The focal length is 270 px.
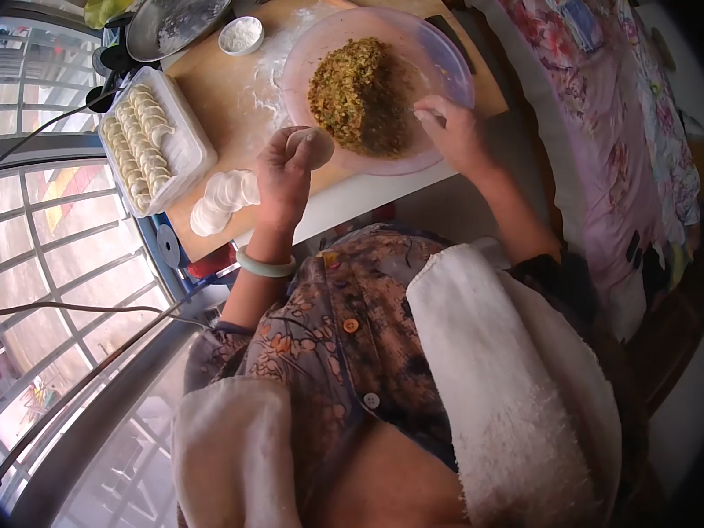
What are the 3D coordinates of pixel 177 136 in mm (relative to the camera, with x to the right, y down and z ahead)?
(-323, -240, 386)

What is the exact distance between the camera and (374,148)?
403 mm

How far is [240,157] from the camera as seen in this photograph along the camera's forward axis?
18.07 inches

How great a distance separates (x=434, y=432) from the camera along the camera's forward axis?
0.134 metres

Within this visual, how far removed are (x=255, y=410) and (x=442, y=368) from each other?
12.7cm

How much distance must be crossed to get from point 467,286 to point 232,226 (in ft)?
1.545

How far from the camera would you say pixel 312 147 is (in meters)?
0.298

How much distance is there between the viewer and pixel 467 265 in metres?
0.167

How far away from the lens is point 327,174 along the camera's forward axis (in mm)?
469

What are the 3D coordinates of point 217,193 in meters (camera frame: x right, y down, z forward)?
(-0.259, -0.137, 0.465)

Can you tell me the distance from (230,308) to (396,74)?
0.475 metres

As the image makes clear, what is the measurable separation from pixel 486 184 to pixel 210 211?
482 millimetres

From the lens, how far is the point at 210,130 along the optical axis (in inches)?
17.42

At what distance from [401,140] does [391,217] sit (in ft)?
2.596

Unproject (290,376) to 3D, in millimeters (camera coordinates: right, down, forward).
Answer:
(-46, 88, 194)

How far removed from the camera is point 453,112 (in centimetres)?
26.3

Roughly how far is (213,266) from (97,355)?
2.682m

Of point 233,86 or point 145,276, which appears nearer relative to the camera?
point 233,86

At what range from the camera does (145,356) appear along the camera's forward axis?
45.6cm
